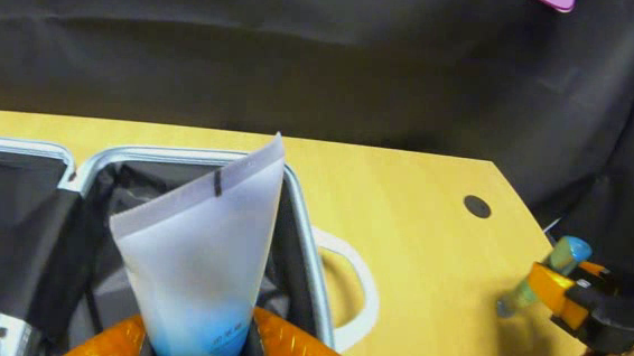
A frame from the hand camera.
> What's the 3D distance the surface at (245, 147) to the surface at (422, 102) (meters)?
0.285m
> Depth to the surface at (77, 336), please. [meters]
0.205m
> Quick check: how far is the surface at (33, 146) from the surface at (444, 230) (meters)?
0.518m
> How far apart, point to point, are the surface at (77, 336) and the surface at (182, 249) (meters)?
0.234m
